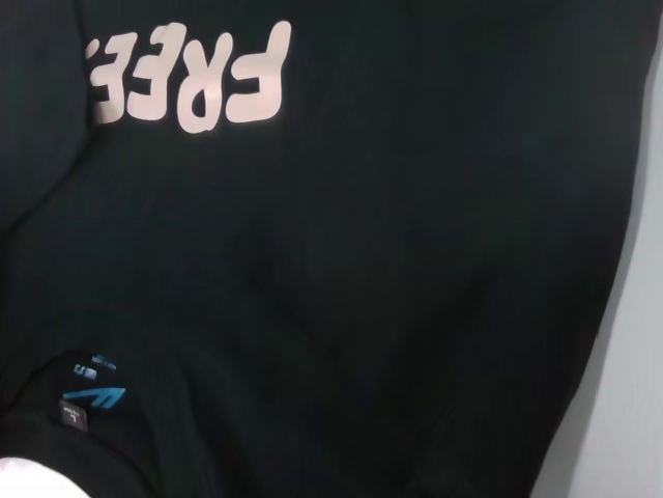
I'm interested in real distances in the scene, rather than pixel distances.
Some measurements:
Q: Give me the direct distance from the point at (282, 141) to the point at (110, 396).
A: Roughly 153 mm.
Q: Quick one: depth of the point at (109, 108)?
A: 367 mm.
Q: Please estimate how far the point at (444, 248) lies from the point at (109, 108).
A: About 234 mm.
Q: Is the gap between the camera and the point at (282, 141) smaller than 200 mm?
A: no
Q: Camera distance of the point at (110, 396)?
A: Roughly 314 mm.
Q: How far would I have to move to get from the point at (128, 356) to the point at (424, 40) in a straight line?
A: 202 mm
